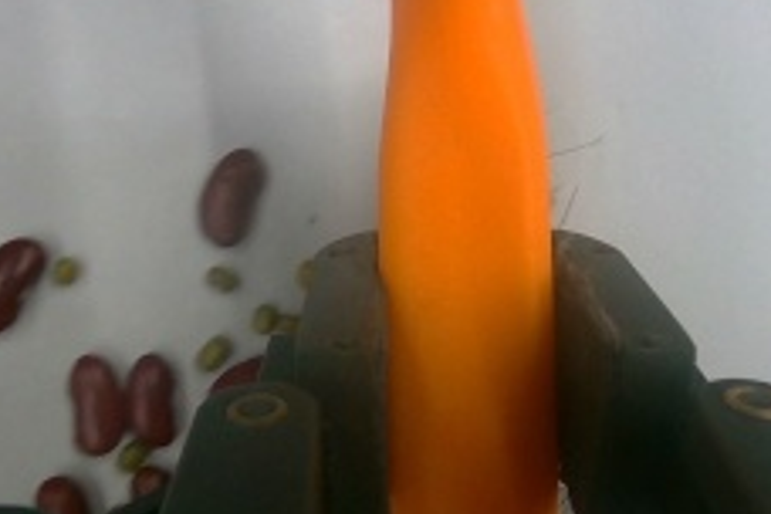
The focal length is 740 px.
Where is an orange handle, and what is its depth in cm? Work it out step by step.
Location: (464, 262)
Endpoints: (391, 306), (550, 301)
Apparent span = √((550 - 391)² + (306 - 301)²) = 159 px
True span ≈ 1.7 cm
Distance from the camera = focal length · true span / apparent span = 740 · 1.7 / 159 = 7.9 cm
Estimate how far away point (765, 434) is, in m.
0.066
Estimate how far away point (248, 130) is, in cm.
13.6
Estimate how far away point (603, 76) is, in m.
0.163
